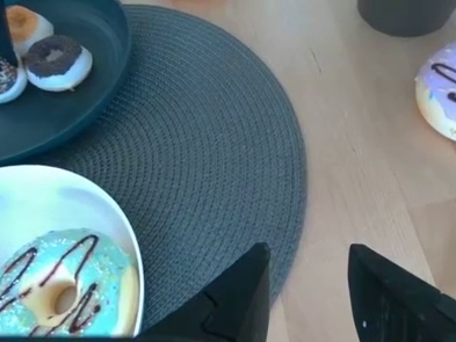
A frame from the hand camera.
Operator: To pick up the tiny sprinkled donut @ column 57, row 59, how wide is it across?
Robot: My estimate is 0.051 m.
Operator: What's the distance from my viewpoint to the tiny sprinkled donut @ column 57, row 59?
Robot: It's about 0.296 m away.
